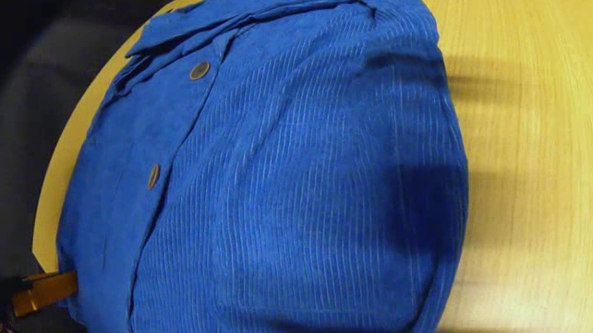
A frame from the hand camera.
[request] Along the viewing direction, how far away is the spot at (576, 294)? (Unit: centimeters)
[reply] The depth is 7.7 centimeters.
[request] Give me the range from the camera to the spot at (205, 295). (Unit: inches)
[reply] Somewhere near 5.8 inches.
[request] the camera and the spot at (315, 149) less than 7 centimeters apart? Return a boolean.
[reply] false
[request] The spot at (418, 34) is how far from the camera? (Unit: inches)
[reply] It's roughly 6.7 inches from the lens.
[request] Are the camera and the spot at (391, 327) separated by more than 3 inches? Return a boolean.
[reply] true
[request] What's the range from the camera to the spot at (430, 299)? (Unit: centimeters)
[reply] It's about 10.4 centimeters away.
